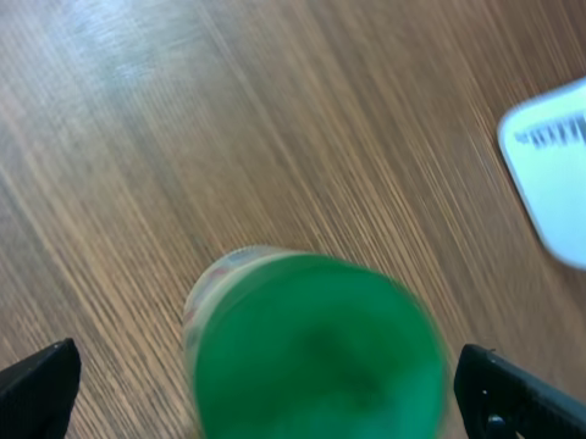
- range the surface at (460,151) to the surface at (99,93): 6.9 inches.
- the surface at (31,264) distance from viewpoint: 6.0 inches.
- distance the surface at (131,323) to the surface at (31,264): 1.8 inches.
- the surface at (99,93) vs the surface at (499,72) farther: The surface at (499,72).
